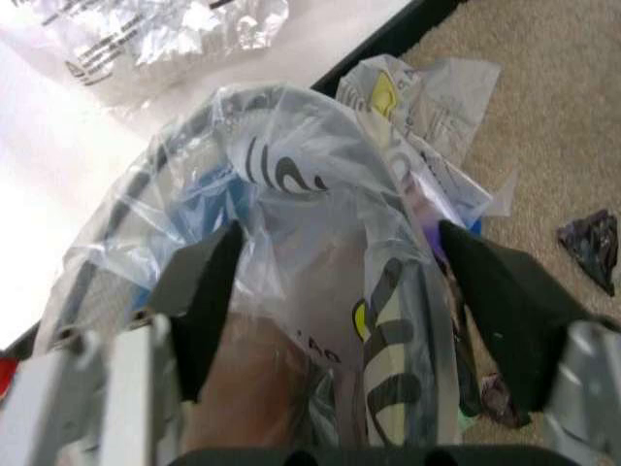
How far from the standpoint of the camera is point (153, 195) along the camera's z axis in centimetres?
16.2

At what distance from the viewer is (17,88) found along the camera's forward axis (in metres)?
0.38

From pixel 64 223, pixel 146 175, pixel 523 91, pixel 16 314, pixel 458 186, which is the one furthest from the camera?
pixel 16 314

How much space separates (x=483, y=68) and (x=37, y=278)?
786mm

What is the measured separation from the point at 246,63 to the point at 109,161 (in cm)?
23.9

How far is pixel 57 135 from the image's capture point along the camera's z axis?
1.398 feet

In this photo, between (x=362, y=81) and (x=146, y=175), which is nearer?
(x=146, y=175)

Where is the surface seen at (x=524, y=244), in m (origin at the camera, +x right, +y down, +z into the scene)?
(0.222, 0.007, 0.321)

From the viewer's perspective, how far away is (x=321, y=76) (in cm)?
47.4

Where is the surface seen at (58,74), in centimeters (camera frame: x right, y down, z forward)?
(-27.6, -13.3, 34.3)

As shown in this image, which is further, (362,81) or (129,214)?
(362,81)

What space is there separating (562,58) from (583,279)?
203mm

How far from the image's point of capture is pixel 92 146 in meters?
0.45

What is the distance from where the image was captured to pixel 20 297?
601 mm

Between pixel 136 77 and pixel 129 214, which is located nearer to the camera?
pixel 129 214

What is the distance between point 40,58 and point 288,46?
283 millimetres

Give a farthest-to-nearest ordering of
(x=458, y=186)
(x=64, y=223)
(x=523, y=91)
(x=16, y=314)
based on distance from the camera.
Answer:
(x=16, y=314)
(x=64, y=223)
(x=523, y=91)
(x=458, y=186)

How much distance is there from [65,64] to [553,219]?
524mm

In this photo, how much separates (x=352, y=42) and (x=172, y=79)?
0.823 ft

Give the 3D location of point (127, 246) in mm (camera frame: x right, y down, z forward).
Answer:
(-95, 4, 163)

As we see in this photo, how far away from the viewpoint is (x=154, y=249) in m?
0.16

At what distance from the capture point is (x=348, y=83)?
0.41 m

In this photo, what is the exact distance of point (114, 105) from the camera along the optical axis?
0.38m
